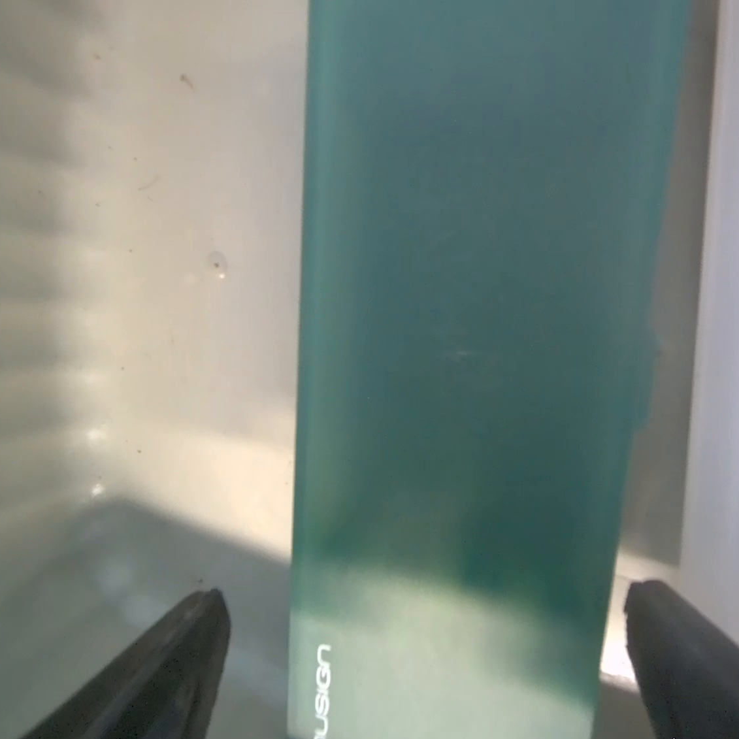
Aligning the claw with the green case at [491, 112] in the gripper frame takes 13 mm right and 92 mm up.
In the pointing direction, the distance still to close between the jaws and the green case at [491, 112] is 32 mm.
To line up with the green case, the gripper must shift right.
